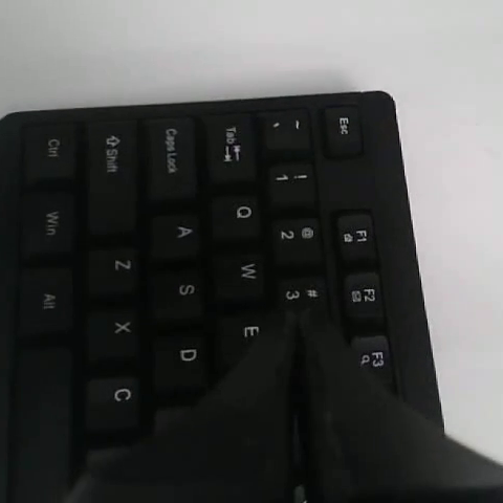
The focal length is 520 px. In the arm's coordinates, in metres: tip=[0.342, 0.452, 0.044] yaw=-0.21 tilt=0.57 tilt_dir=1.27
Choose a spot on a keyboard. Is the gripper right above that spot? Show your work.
Keyboard: at (140, 236)
Where the gripper would land: (283, 365)
Gap right in the image ≈ -0.046 m
Gap up in the image ≈ 0.039 m
Image right, in the arm's axes = (cos(yaw), sin(yaw)) = (cos(-0.21), sin(-0.21)) = (0.978, -0.208)
Image up, in the arm's axes = (-sin(yaw), cos(yaw)) = (0.208, 0.978)
Move = gap right × image right + gap up × image up = -0.046 × (0.978, -0.208) + 0.039 × (0.208, 0.978) = (-0.037, 0.048) m
New position = tip + move = (0.342, 0.452) + (-0.037, 0.048) = (0.305, 0.500) m
Distance to move = √((-0.037)² + 0.048²) = 0.061 m
Lined up (within 0.02 m)? 0.061 ≥ 0.02, so no
